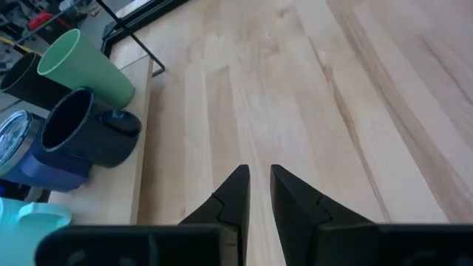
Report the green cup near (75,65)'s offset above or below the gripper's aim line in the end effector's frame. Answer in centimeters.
up: 3.4 centimeters
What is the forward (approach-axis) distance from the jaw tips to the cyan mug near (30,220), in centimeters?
about 14.2 centimeters
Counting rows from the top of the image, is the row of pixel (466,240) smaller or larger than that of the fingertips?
larger
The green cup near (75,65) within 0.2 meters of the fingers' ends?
nope
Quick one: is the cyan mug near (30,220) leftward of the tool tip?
yep
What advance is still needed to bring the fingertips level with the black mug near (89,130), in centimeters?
about 19.3 centimeters
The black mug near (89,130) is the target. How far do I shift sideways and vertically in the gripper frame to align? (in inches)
left: 8.0 inches, down: 1.7 inches
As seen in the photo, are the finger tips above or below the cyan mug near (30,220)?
above
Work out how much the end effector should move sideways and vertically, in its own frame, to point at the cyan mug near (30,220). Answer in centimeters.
left: 26.7 centimeters, down: 14.3 centimeters
